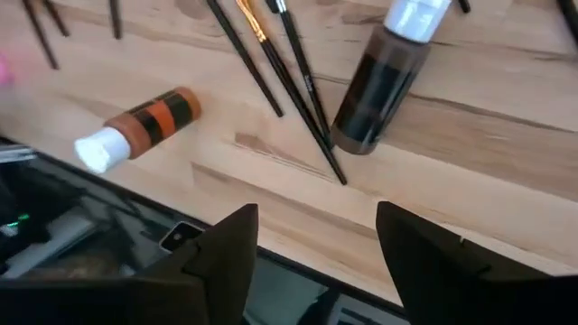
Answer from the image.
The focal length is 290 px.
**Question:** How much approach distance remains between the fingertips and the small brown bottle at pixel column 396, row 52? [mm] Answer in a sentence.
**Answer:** Ignoring sideways offset, the small brown bottle at pixel column 396, row 52 is ahead of the fingertips along the tool axis by 72 mm.

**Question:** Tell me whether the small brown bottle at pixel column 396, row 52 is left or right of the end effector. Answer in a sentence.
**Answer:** The side of the gripper that the small brown bottle at pixel column 396, row 52 is on is the right.

